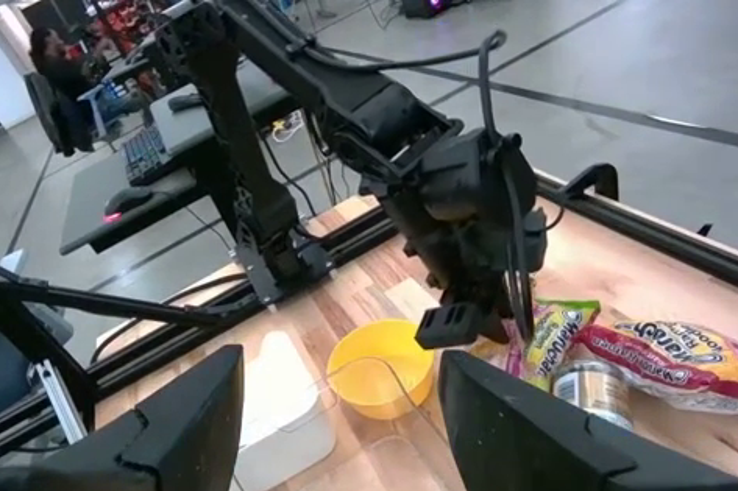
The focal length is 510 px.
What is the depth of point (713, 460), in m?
0.395
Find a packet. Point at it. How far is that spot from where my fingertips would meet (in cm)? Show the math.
Where the fingertips would meet: pixel (345, 368), depth ≈ 10.9 cm
Packet: pixel (696, 368), depth ≈ 37.8 cm
Forward = object depth - fingertip depth = 37.8 - 10.9 = 26.9 cm
Right of the fingertips ≈ 29.2 cm
Down from the fingertips ≈ 4.7 cm
Total distance = sqrt(forward^2 + right^2 + down^2) = sqrt(26.9^2 + 29.2^2 + 4.7^2) = 40.0 cm
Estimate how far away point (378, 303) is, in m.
0.693
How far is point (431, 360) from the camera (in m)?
0.528
